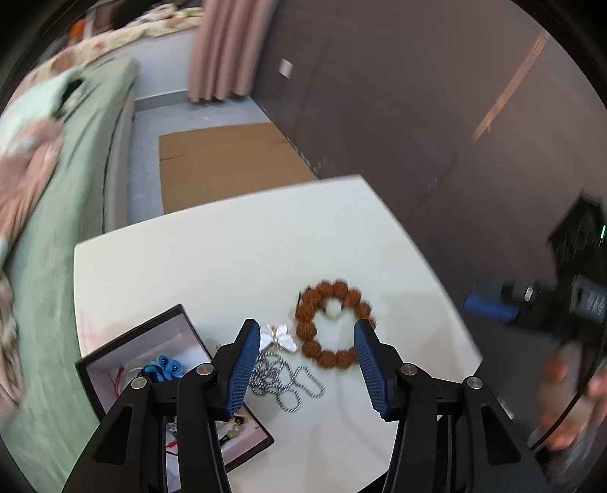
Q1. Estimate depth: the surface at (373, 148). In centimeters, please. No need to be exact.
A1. 73cm

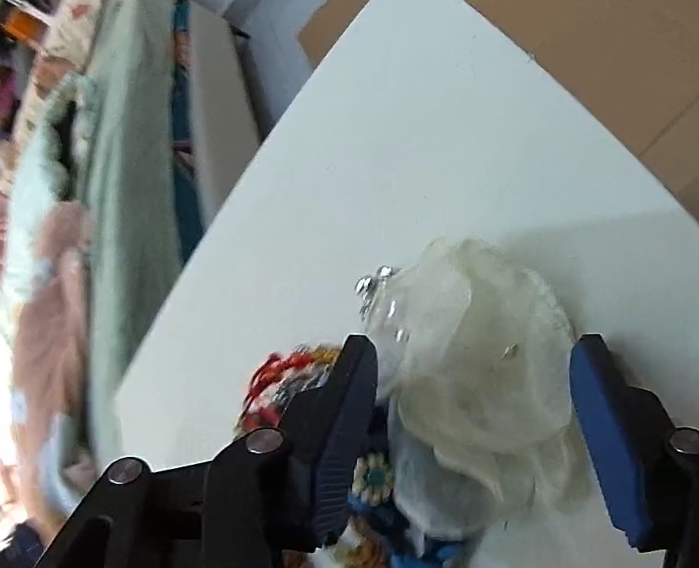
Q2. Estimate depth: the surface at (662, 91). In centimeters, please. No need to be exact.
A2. 49cm

